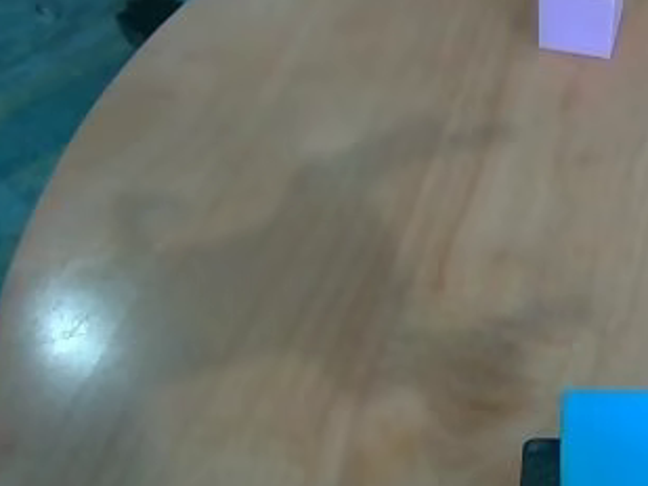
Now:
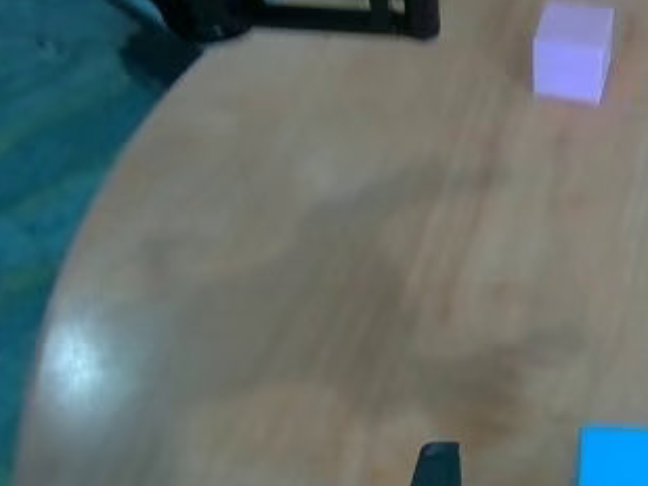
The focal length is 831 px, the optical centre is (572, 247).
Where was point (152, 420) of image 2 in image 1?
[117, 396]
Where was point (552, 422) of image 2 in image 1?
[556, 402]
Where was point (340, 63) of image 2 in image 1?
[330, 14]
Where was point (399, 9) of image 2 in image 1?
out of view
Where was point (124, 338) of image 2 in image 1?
[90, 307]
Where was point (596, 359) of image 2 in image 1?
[604, 334]
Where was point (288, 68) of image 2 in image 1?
[274, 18]
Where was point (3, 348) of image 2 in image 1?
out of view
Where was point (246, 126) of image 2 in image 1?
[227, 80]
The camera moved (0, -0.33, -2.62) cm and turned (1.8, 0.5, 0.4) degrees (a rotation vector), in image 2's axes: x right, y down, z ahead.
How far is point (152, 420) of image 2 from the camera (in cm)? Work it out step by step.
Same point in image 1: (117, 396)
Lens distortion: small
With the camera's turn undone = (117, 396) rotated by (-1.8, -0.5, -0.4) degrees = (106, 427)
Parallax in x = 106 - 152 = -46 px
Pixels from centre = 106 - 572 = -466 px
Depth = (focal length * move right - pixels from centre * move ahead) / parallax = (831 * 0 - (-466) * (-2.62)) / (-46) = (0 - 1220.92) / (-46) = -1220.92 / (-46) = 26.5 cm
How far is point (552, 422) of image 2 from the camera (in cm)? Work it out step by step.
Same point in image 1: (556, 402)
Lens distortion: small
With the camera's turn undone = (556, 402) rotated by (-1.8, -0.5, -0.4) degrees = (550, 429)
Parallax in y = 429 - 422 = 7 px, too small to triangulate
Depth by eye ~ 27.6 cm
